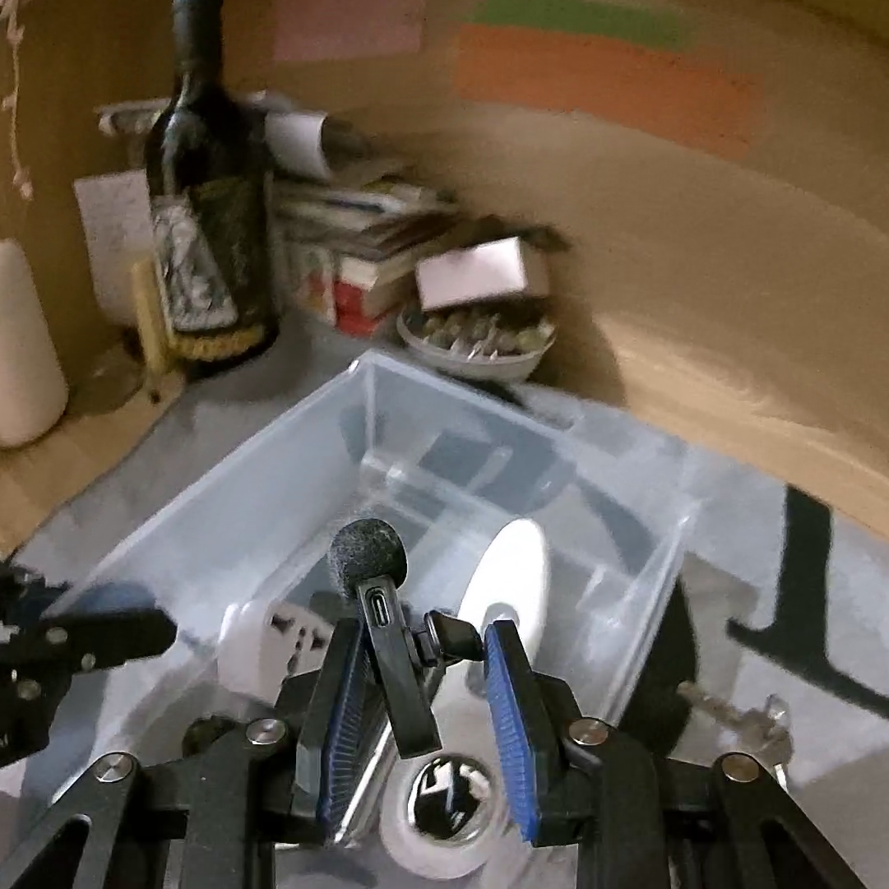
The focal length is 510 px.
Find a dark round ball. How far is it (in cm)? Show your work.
Location: (368, 548)
Opposite edges: (329, 565), (403, 547)
Apparent span = sqrt((403 - 329)^2 + (565 - 547)^2) = 76 px
Real span: about 2.0 cm
Depth = focal length * real span / apparent span = 510 * 2.0 / 76 = 13.4 cm
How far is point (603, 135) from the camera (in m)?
0.251
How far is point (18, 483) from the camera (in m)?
0.284
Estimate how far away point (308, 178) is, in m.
0.281
